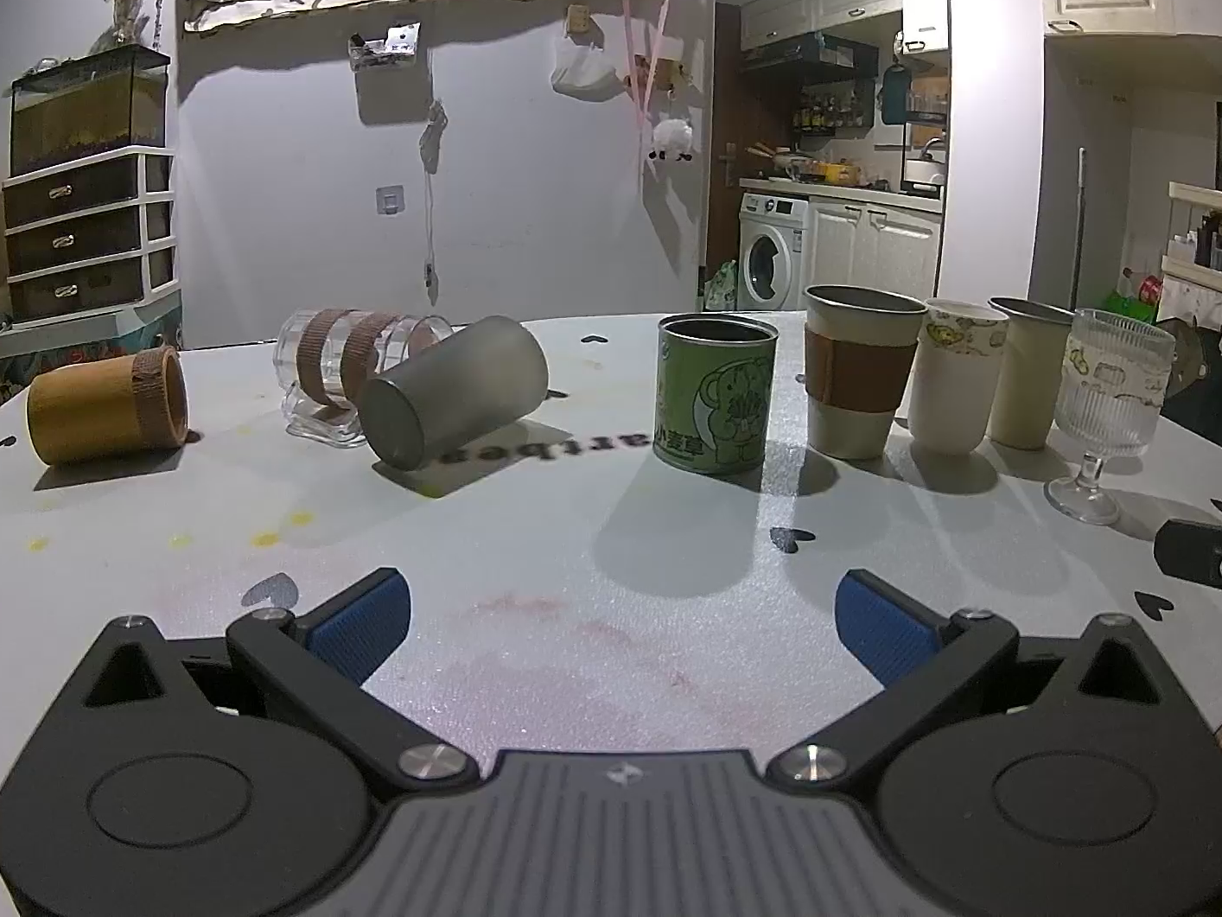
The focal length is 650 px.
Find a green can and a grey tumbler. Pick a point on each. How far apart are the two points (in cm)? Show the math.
Green can: pixel (712, 357), depth: about 35.8 cm
Grey tumbler: pixel (477, 380), depth: about 38.5 cm
Gap in the image plane: about 13.9 cm
Depth gap = 38.5 - 35.8 = 2.7 cm
Total distance = sqrt(gap in the image plane^2 + depth gap^2) = sqrt(13.9^2 + 2.7^2) = 14.2 cm
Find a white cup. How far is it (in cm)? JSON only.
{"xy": [862, 334], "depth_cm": 36.3}
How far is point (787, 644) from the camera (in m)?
0.242
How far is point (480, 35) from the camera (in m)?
1.081
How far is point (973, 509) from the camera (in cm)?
34.3
